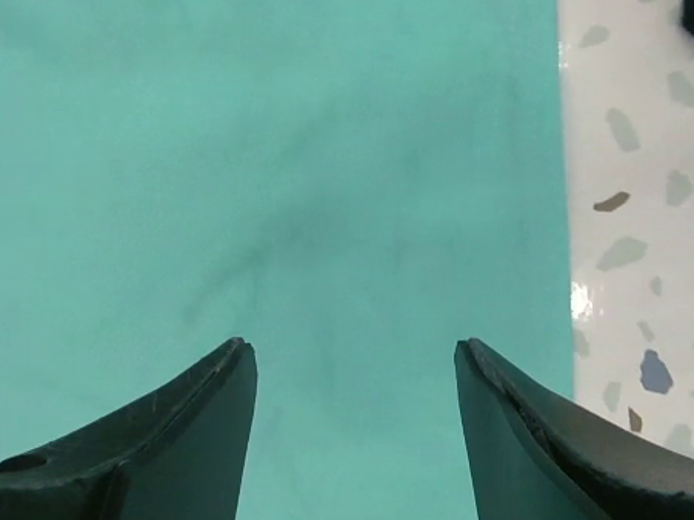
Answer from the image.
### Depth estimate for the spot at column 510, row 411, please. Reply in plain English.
Looking through the camera, the spot at column 510, row 411 is about 97 millimeters away.

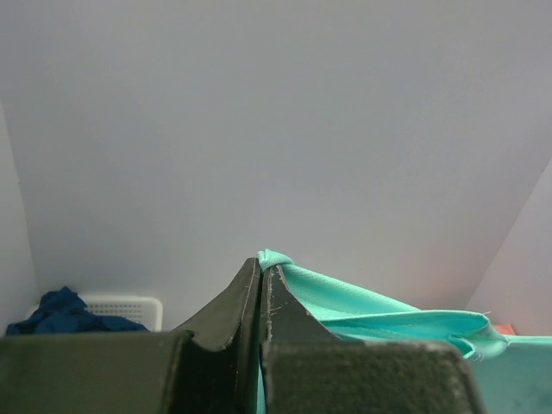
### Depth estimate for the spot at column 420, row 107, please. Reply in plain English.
Looking through the camera, the spot at column 420, row 107 is about 701 millimeters away.

